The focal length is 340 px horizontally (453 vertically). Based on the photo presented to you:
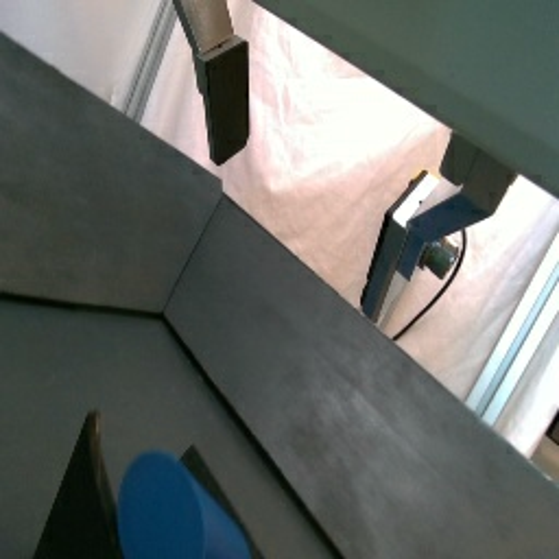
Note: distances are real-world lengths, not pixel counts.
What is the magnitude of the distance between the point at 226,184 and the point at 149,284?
0.32m

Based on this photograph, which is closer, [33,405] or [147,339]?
[33,405]

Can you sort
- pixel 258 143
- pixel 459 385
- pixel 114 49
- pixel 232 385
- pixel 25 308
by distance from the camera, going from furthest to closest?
pixel 114 49 > pixel 258 143 > pixel 459 385 > pixel 232 385 > pixel 25 308

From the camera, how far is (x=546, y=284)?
17.37 inches

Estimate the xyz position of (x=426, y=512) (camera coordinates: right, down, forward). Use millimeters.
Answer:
(155, 174, 340)

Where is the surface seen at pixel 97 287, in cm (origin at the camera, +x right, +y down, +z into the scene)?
(-20.7, 0.4, 40.1)

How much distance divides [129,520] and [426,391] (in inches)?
14.25

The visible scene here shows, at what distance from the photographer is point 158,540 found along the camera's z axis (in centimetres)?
14.6

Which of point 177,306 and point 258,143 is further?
point 258,143

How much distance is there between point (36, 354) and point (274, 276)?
307 millimetres

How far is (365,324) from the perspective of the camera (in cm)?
46.7

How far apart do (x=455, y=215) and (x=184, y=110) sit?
2.787ft

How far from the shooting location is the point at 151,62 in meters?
0.89

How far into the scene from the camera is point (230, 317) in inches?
18.66

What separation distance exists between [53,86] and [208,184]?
257 mm

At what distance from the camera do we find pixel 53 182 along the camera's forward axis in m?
0.37

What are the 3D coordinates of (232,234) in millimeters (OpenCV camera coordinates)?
(-66, -59, 565)

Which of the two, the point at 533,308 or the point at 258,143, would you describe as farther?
the point at 258,143

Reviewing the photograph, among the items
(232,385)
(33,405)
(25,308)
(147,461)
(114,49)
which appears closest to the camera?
(147,461)

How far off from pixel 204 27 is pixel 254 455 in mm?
331

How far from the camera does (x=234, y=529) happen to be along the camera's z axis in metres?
0.20

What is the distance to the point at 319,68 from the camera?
0.66 meters

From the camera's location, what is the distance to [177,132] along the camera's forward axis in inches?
33.23
